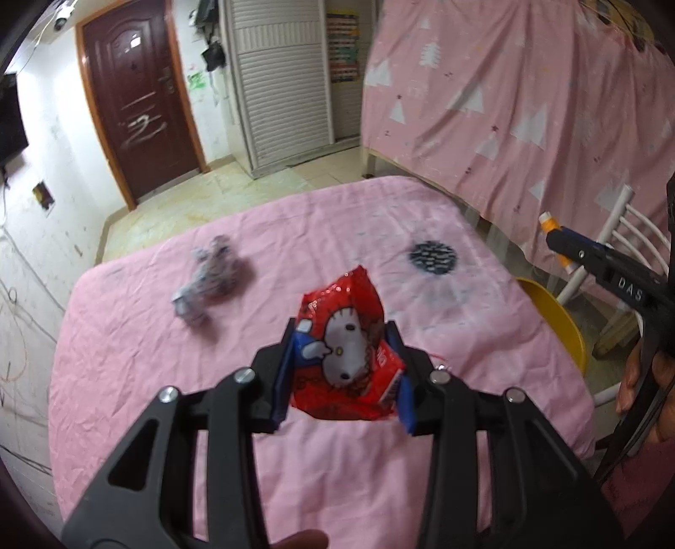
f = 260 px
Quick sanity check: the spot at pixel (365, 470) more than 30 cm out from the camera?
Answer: no
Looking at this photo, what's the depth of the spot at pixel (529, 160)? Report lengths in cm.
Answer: 85.7 cm
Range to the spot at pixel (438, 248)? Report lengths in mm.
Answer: 269 mm
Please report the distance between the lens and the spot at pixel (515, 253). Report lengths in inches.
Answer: 43.1 in
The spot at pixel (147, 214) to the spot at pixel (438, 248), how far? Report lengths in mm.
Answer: 2350 mm
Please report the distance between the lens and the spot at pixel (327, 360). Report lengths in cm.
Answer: 9.4 cm
